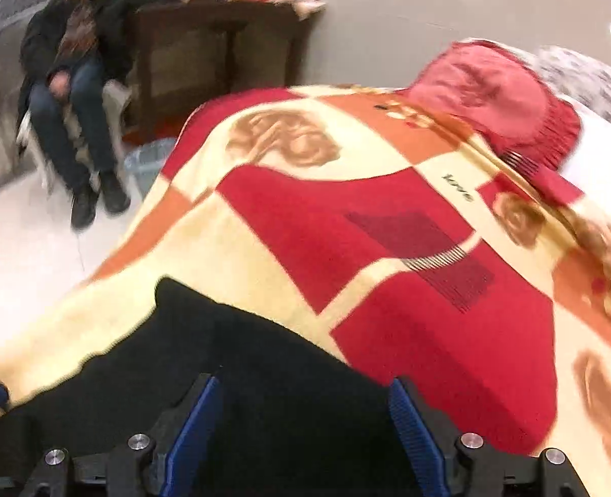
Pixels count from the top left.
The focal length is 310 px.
1. How much distance separates the camera from the point at <385, 391>, in cm?
12.5 cm
2. How far is the point at <296, 486> from the point at <534, 223>, in cm?
52.1 cm
3. Need depth of the point at <224, 286> from the camera. (Unit: cm)
17.9 cm
